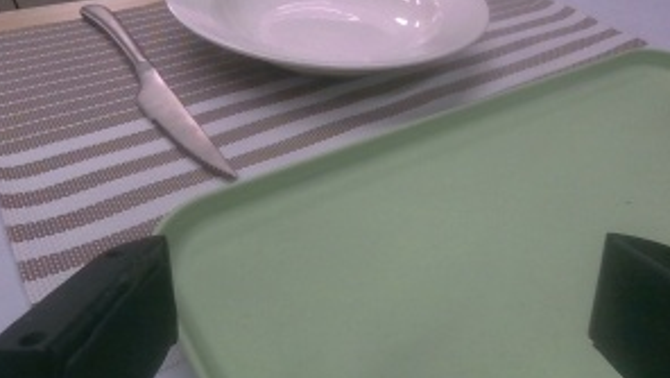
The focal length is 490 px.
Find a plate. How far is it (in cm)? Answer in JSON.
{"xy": [322, 14], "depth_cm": 36.6}
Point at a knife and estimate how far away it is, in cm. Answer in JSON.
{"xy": [159, 105], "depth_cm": 27.3}
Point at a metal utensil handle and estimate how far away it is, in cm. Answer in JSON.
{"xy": [100, 16], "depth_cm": 34.4}
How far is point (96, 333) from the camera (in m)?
0.07
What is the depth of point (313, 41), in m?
0.33
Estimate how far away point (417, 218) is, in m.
0.22
